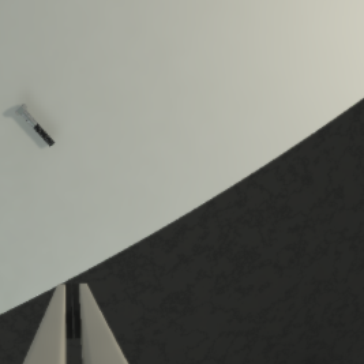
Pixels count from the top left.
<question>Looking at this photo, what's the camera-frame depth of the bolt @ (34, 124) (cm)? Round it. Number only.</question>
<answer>40</answer>
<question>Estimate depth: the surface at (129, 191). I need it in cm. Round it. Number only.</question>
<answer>46</answer>
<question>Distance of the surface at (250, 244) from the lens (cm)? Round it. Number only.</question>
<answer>168</answer>
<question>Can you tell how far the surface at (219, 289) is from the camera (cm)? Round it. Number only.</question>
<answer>171</answer>
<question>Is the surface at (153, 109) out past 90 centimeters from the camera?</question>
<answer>no</answer>
